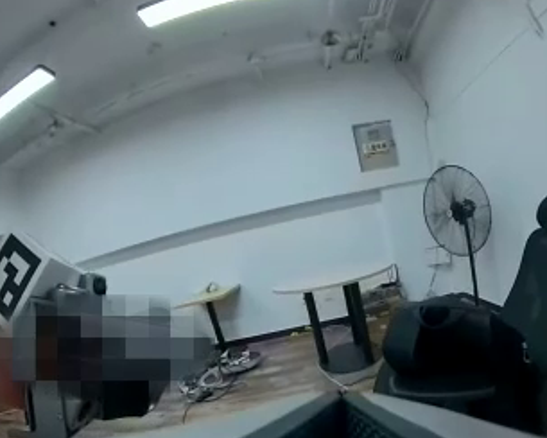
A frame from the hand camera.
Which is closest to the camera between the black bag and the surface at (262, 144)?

black bag

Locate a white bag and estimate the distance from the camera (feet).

white bag not found

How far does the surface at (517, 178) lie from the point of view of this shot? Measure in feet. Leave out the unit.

4.8

